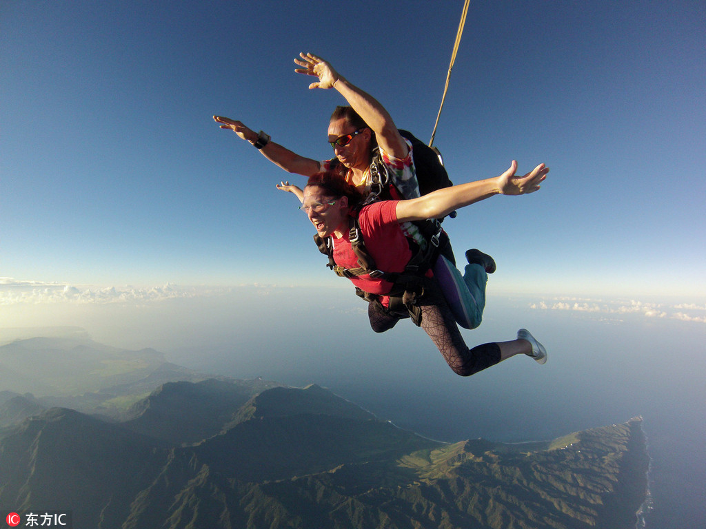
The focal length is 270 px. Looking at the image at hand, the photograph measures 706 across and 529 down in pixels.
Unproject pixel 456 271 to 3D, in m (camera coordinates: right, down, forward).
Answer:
(1.38, 0.09, 3.52)

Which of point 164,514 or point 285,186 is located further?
point 164,514

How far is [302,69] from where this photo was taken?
8.36 ft

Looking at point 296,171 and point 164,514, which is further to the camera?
point 164,514

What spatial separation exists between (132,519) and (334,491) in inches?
1885

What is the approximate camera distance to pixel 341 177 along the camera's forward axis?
2.76 meters

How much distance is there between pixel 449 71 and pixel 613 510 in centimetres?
11988

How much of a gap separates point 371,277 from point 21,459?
133 m

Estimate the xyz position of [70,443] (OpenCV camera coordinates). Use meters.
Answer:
(-82.80, 52.47, 77.75)

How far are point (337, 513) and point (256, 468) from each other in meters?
27.9

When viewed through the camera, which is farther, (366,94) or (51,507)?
(51,507)

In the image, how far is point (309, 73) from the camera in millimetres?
2529

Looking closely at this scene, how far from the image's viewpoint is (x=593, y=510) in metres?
71.1

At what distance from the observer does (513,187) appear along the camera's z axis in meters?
1.62

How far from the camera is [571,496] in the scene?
2970 inches

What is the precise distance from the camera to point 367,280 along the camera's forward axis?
10.2ft

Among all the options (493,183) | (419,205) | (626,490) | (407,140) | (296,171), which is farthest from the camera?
(626,490)

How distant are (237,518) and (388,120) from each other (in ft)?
288

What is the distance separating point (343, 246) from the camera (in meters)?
2.86

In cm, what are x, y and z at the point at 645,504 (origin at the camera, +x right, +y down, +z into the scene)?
(8445, 6933, 7650)

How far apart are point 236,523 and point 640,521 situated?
104 meters

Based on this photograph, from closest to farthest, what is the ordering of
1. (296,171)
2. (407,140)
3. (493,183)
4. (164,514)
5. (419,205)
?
(493,183)
(419,205)
(407,140)
(296,171)
(164,514)

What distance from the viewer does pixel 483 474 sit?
76.7 meters
